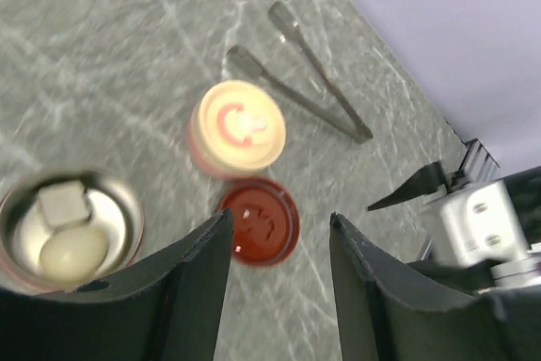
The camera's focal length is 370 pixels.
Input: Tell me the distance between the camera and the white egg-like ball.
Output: 32.3 cm
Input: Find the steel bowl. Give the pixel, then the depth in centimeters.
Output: (14, 221), 32.9 cm
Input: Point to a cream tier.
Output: (208, 151)
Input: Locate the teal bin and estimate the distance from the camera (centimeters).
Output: I can't see the teal bin here.
